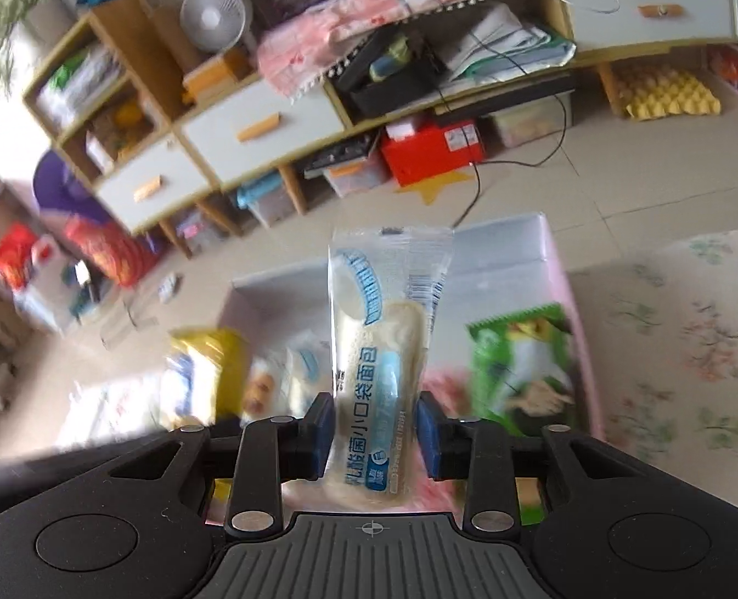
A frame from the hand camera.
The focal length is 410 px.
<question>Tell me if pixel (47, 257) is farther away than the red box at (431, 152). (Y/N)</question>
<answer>Y</answer>
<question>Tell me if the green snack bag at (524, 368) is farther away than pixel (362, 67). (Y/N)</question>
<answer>N</answer>
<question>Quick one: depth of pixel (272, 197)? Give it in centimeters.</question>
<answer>Its depth is about 106.4 centimeters.</answer>
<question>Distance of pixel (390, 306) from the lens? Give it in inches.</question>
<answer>Maybe 5.2 inches.</answer>
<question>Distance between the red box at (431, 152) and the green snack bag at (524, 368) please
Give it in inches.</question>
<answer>It's about 31.7 inches.</answer>
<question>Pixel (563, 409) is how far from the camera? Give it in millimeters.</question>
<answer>Depth: 166 millimeters.</answer>
